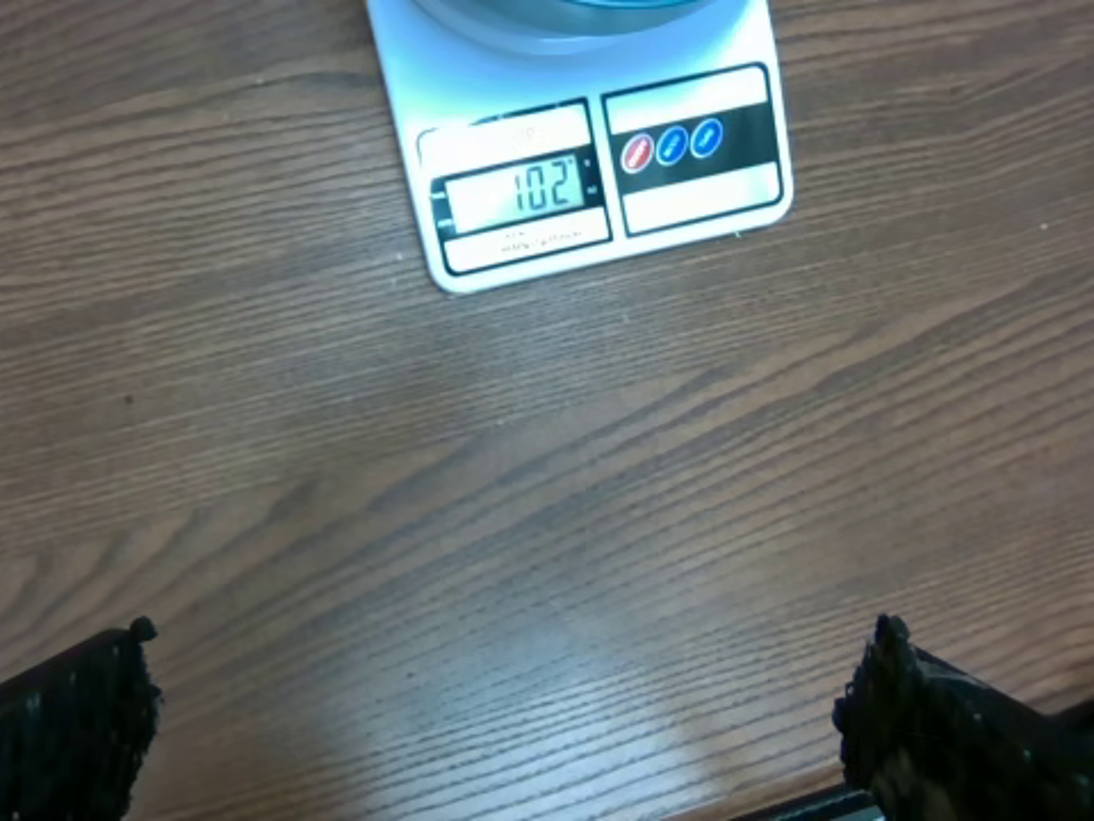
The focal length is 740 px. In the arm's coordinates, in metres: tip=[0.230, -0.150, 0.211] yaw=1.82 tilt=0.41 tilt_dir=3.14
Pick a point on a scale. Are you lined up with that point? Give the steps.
Scale: at (596, 151)
Spot straight below the gripper: (456, 459)
Gap right in the image: about 0.053 m
Gap up in the image: about 0.124 m
Image right, in the arm's axes = (cos(yaw), sin(yaw)) = (cos(1.82), sin(1.82)) = (-0.247, 0.969)
Image up, in the arm's axes = (-sin(yaw), cos(yaw)) = (-0.969, -0.247)
Move = gap right * image right + gap up * image up = 0.053 * (-0.247, 0.969) + 0.124 * (-0.969, -0.247) = (-0.133, 0.021) m
Goal = tip + move = (0.230, -0.150) + (-0.133, 0.021) = (0.097, -0.129) m
Length of the move = sqrt((-0.133)^2 + 0.021^2) = 0.135 m
Lined up (within 0.02 m)? 0.135 >= 0.02, so no
